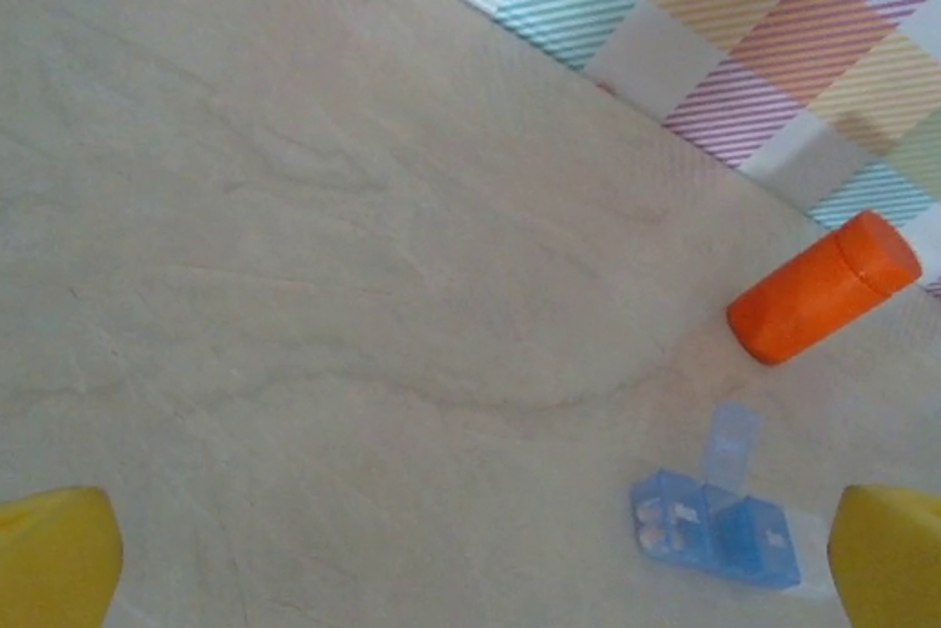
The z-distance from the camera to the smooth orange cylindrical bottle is 0.419 metres.
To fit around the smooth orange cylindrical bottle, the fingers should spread 0.050 metres.
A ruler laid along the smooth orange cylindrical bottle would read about 0.113 metres.
